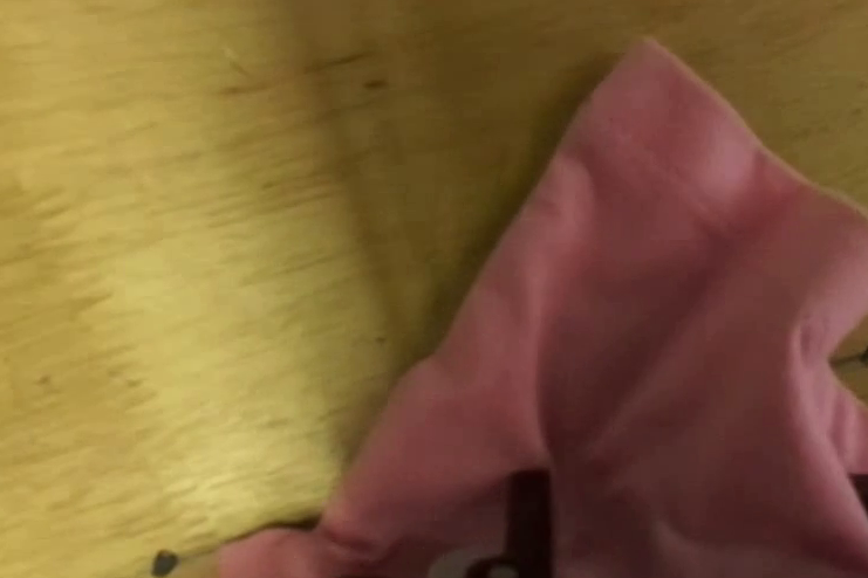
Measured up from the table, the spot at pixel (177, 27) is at zero millimetres.
